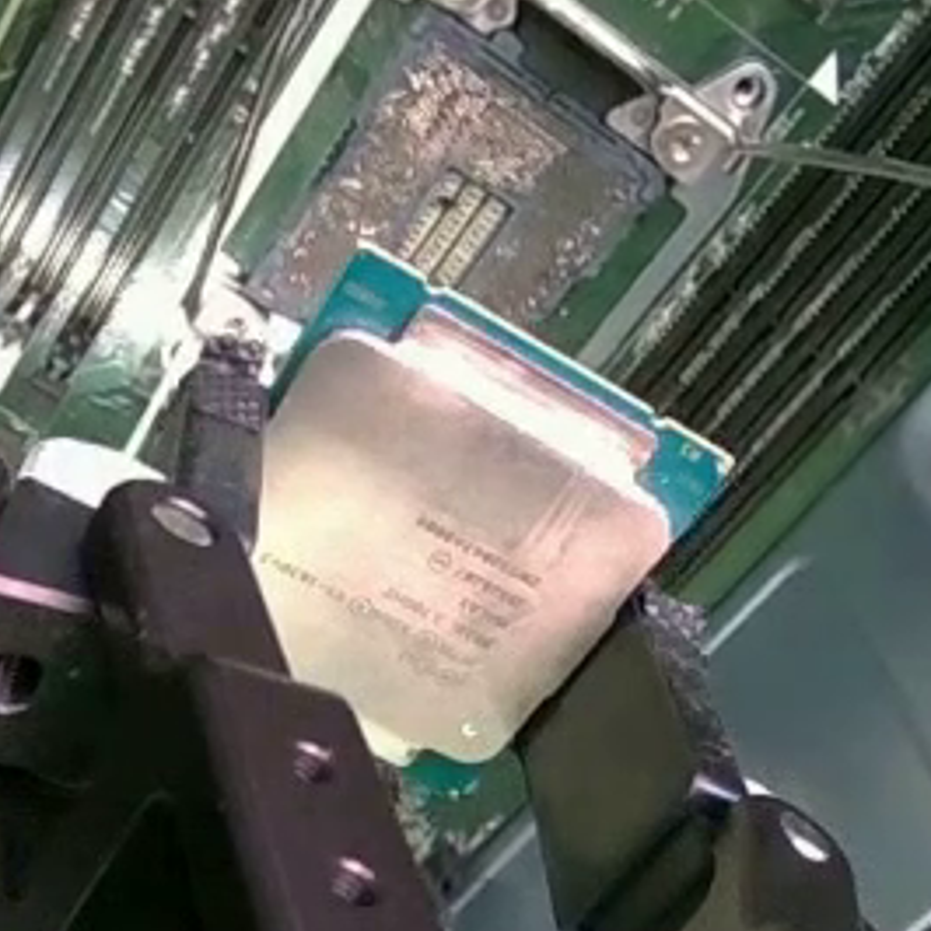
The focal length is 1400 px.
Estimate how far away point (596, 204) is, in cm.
24.2
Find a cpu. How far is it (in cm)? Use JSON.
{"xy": [467, 516], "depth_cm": 14.1}
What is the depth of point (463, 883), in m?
0.325
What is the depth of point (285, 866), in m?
0.076
